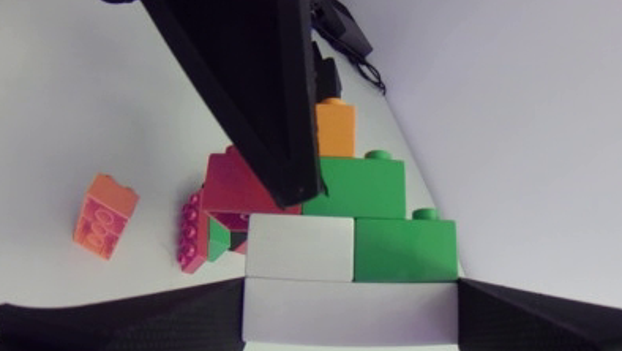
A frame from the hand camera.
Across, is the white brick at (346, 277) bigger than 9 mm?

yes

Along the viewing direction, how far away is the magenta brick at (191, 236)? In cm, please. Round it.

around 25 cm

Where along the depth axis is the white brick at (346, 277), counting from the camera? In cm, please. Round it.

around 11 cm

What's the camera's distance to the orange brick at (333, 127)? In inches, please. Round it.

around 5 in

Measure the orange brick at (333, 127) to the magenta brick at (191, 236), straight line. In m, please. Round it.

around 0.18 m

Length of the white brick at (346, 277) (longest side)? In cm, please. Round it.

around 3 cm

